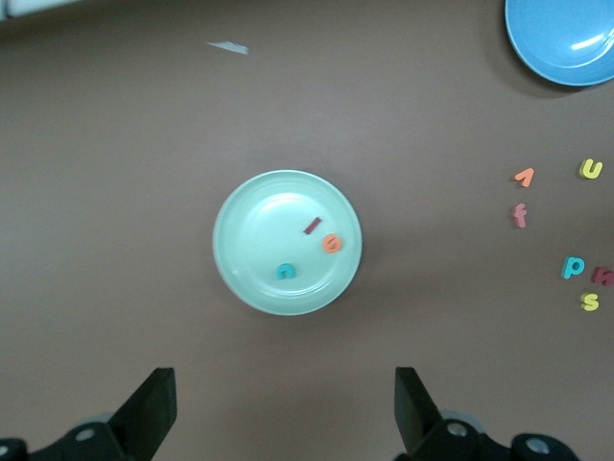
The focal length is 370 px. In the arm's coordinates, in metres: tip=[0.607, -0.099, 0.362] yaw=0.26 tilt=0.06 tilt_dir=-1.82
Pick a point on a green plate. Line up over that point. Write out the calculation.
Green plate: at (255, 215)
Going straight down, the gripper lands at: (310, 242)
Gap right in the image ~ -0.075 m
Gap up in the image ~ 0.040 m
Image right, in the arm's axes = (cos(yaw), sin(yaw)) = (cos(0.26), sin(0.26)) = (0.966, 0.257)
Image up, in the arm's axes = (-sin(yaw), cos(yaw)) = (-0.257, 0.966)
Move = gap right * image right + gap up * image up = -0.075 * (0.966, 0.257) + 0.040 * (-0.257, 0.966) = (-0.083, 0.019) m
New position = tip + move = (0.607, -0.099) + (-0.083, 0.019) = (0.524, -0.080) m
Distance to move = sqrt((-0.083)**2 + 0.019**2) = 0.085 m
Already lined up (within 0.02 m)? 0.085 >= 0.02, so no
